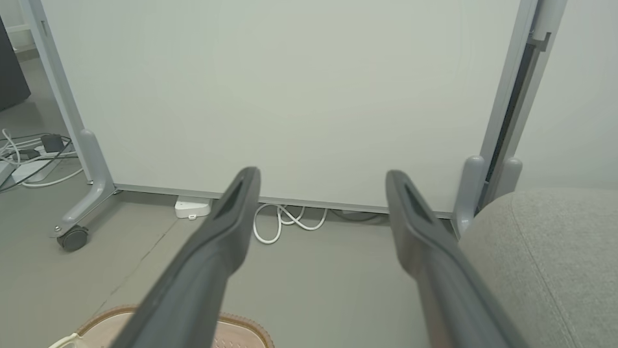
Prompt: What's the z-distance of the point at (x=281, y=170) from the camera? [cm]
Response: 78.3 centimeters.

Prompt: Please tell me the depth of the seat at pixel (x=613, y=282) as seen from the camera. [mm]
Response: 256 millimeters.

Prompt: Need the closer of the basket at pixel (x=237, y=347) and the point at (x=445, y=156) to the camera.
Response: The basket at pixel (x=237, y=347).

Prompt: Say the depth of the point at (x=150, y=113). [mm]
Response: 762 millimeters.

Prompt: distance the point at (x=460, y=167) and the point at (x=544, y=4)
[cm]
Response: 34.5 centimeters.

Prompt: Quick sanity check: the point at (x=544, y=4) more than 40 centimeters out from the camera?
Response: Yes.

